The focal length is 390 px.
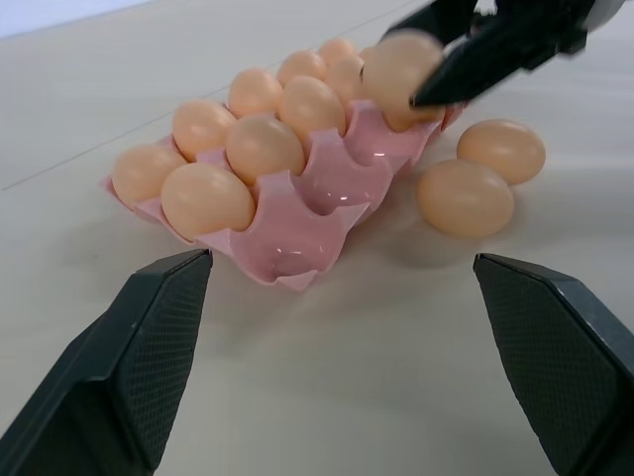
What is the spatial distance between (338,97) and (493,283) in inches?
6.51

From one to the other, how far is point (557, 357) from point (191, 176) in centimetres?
15.1

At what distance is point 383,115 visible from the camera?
0.697 feet

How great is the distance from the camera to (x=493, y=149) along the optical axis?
20.1 centimetres

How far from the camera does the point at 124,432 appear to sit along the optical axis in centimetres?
6.0

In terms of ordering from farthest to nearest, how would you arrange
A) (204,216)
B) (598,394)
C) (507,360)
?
(204,216) > (507,360) > (598,394)

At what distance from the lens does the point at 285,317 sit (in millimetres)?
187

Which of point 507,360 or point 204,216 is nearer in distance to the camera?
point 507,360

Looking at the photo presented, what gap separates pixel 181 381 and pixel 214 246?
89 millimetres

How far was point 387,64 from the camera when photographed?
0.197 meters

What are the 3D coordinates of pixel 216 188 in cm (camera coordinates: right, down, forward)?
(-4.4, -2.2, 17.2)

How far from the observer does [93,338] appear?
0.201 feet

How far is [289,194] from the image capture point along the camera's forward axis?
18.1 cm

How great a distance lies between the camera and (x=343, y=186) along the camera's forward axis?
19.3 centimetres

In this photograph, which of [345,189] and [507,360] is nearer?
[507,360]

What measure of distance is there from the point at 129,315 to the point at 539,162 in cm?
20.8

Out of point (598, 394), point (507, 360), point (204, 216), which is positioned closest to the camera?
point (598, 394)

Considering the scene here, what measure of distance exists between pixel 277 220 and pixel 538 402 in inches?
5.04

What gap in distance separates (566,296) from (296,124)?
6.60 inches

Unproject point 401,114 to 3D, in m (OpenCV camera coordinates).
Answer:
(0.045, -0.066, 0.204)

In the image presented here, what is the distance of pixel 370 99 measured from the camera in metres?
0.217

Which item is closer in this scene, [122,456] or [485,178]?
[122,456]

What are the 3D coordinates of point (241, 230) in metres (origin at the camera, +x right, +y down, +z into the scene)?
(-0.034, -0.004, 0.180)
